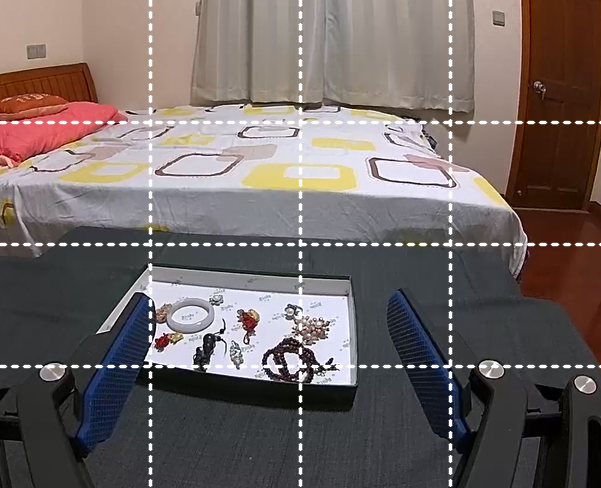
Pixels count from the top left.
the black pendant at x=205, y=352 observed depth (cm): 43
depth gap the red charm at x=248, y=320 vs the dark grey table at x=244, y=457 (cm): 18
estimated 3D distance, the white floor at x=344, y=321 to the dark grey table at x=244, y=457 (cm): 24
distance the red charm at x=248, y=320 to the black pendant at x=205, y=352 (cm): 8
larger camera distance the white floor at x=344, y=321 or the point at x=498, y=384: white floor at x=344, y=321
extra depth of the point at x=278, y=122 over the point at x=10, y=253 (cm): 67
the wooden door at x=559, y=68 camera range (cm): 170
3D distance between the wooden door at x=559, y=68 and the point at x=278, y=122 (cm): 190
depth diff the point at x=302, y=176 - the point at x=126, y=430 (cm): 51
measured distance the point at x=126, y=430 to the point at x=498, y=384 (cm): 37
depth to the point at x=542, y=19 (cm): 157
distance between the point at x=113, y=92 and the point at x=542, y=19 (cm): 292
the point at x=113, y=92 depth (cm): 207
